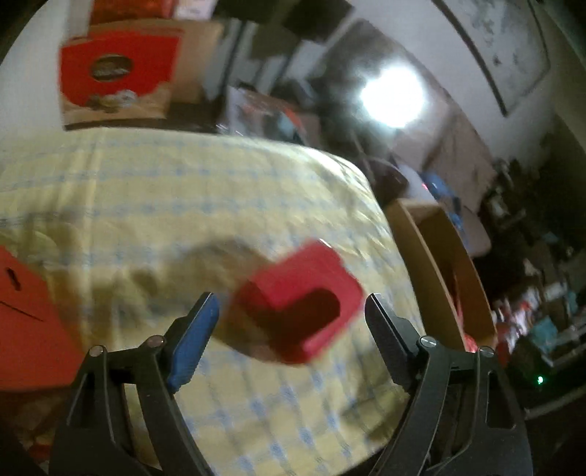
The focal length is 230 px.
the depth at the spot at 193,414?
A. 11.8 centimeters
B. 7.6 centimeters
A
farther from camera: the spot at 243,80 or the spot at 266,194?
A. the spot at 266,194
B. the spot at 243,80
B
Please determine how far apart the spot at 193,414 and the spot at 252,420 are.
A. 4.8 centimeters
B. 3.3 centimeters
A
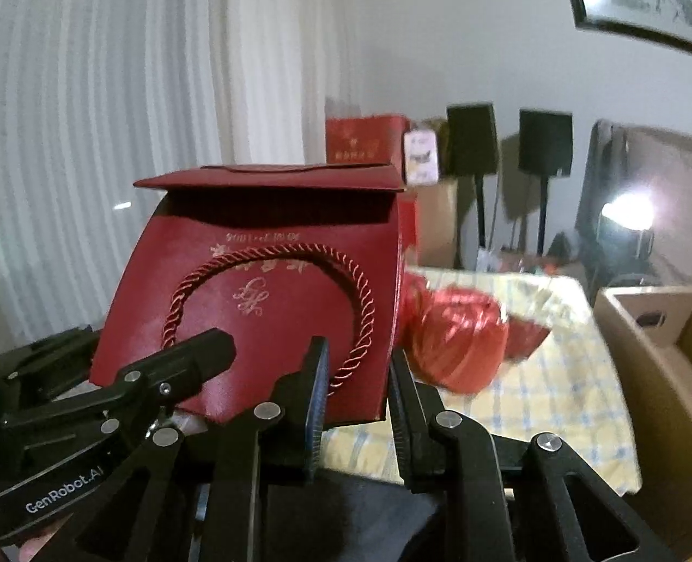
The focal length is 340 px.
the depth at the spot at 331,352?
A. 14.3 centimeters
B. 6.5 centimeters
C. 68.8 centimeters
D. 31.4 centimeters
A
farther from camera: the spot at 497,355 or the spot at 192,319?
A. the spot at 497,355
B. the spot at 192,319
A
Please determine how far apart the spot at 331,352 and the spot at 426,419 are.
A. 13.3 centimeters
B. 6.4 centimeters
B
